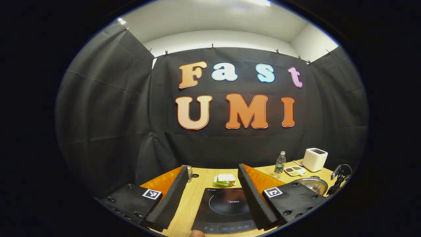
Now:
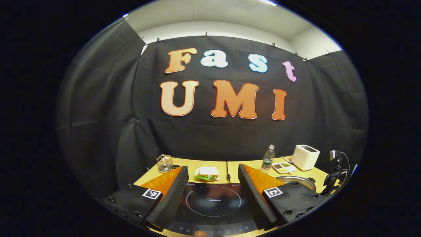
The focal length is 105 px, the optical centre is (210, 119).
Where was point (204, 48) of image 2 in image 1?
[213, 61]
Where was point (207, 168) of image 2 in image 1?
[225, 175]
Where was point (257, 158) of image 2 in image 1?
[270, 164]
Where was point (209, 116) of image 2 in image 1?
[224, 128]
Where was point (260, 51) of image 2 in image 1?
[266, 60]
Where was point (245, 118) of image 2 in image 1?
[257, 128]
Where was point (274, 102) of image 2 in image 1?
[283, 110]
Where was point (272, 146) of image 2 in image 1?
[283, 152]
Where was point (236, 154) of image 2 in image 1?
[251, 162]
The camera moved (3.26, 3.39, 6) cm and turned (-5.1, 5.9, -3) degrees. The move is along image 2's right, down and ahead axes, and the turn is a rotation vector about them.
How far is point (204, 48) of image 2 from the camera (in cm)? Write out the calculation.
Same point in image 1: (213, 61)
Lens distortion: too large to triangulate
Depth ≈ 75.1 cm
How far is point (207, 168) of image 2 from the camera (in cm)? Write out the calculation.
Same point in image 1: (225, 175)
Lens distortion: too large to triangulate
Depth ≈ 56.7 cm
